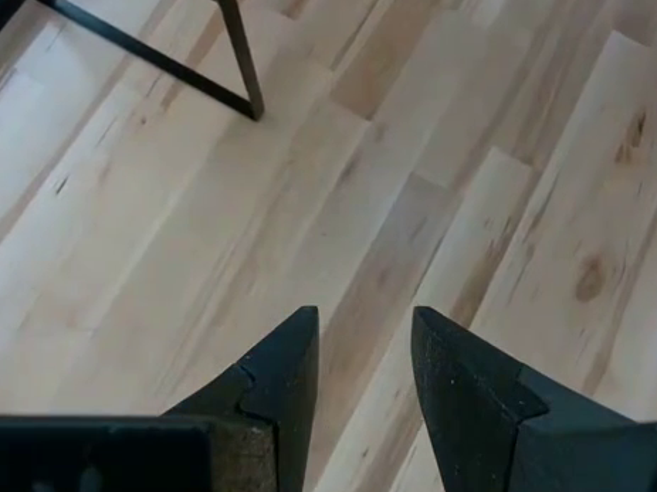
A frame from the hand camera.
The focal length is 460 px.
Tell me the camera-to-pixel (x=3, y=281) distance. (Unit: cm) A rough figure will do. 31 cm.
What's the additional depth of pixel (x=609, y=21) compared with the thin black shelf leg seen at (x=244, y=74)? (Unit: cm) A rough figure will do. 10 cm.
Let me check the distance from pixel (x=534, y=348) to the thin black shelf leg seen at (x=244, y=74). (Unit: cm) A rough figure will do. 26 cm.
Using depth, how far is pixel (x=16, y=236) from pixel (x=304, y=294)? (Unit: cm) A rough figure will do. 20 cm.
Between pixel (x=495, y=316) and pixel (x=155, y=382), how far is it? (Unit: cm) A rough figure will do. 24 cm.
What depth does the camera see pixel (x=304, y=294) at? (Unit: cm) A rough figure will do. 32 cm.
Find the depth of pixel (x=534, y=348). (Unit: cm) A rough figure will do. 32 cm.
